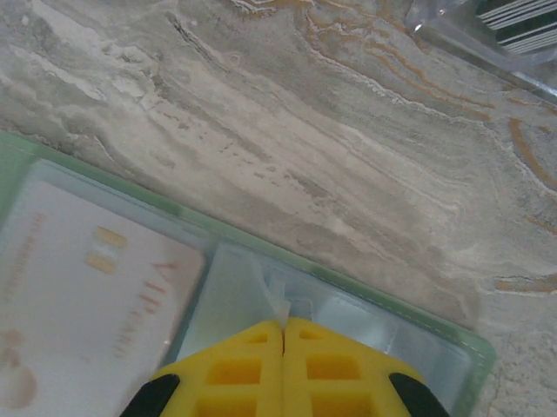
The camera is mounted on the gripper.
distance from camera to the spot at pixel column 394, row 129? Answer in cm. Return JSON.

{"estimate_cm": 10}

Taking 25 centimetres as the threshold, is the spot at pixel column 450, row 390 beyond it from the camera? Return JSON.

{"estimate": false}

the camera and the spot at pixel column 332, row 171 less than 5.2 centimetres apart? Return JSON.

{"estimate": false}

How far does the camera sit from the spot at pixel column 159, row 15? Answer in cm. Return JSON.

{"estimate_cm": 11}

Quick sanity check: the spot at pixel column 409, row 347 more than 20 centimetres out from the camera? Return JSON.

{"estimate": false}

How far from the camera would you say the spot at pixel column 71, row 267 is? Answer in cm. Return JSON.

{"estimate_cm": 10}

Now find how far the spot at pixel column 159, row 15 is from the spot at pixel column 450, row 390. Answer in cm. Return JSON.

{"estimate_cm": 15}

